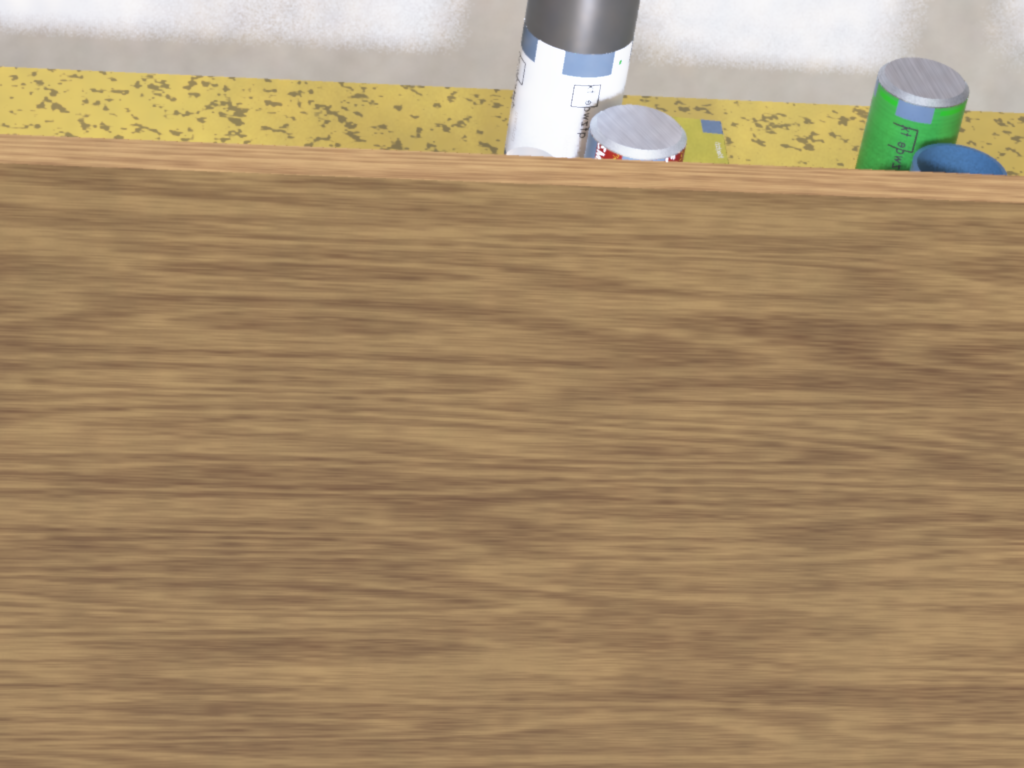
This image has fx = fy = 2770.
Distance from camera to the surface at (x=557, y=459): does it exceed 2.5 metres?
No.
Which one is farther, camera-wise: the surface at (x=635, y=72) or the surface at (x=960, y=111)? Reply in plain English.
Probably the surface at (x=635, y=72).
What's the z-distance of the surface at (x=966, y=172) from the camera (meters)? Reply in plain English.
Close to 1.96 metres.
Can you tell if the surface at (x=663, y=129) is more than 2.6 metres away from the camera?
No.
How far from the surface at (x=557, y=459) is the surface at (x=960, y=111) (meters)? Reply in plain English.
Roughly 0.92 metres in a straight line.
